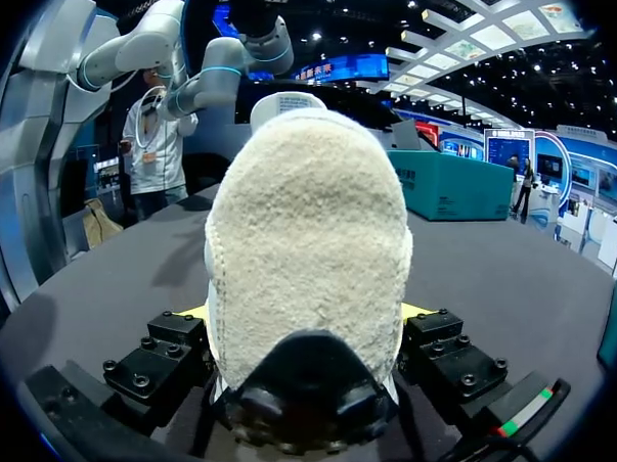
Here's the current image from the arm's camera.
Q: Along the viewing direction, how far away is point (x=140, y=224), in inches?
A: 13.9 in
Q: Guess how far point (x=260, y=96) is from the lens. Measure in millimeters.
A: 2286 mm
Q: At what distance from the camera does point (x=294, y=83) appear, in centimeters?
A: 222.5 cm
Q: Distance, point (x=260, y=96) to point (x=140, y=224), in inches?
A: 100.8 in
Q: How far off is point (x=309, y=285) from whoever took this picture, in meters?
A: 0.058 m
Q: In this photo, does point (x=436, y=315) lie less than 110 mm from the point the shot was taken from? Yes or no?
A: Yes
